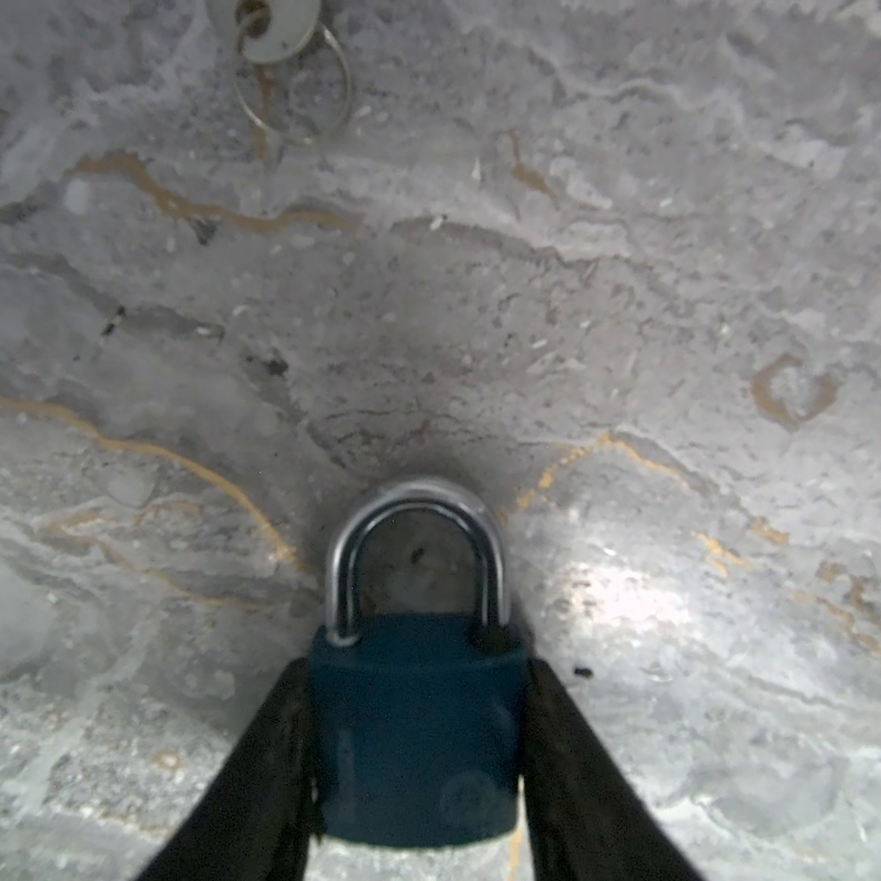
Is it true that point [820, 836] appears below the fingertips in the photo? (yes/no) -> Yes
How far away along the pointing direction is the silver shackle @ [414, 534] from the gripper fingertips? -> 0.4 in
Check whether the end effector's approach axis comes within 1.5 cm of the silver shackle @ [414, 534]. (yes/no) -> No
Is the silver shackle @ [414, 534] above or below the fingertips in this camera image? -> Above
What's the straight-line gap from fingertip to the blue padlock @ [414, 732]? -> 0.5 in
